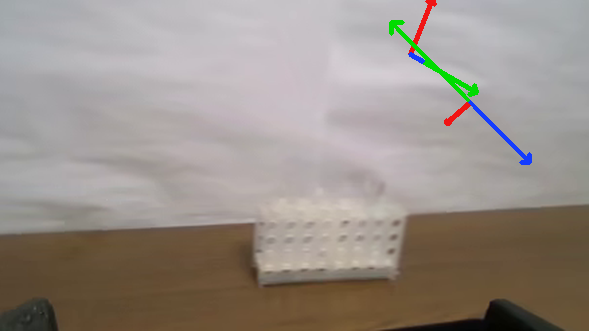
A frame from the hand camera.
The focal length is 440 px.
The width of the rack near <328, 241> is 10 cm.
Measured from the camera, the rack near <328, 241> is 53 cm away.
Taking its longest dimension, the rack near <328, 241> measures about 19 cm.
